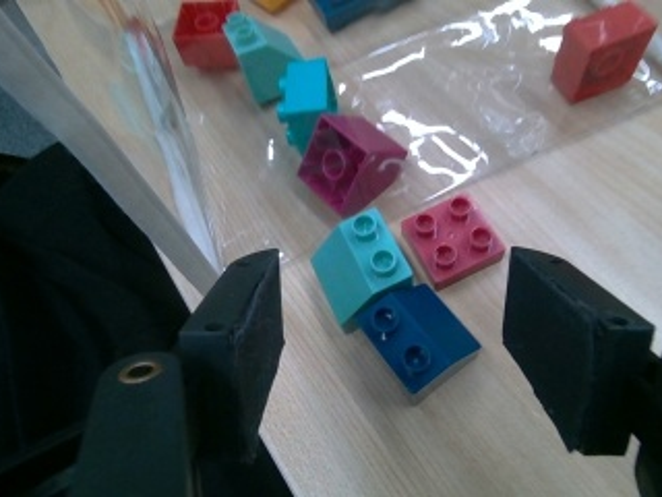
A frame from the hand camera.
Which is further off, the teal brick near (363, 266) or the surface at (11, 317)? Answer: surface at (11, 317)
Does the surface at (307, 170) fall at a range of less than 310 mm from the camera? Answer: Yep.
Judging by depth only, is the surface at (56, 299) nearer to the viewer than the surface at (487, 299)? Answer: Nope.
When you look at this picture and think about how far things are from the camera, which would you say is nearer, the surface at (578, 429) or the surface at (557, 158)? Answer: surface at (578, 429)
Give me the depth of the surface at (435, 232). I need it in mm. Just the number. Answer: 179
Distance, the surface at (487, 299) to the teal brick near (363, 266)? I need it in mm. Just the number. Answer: 54
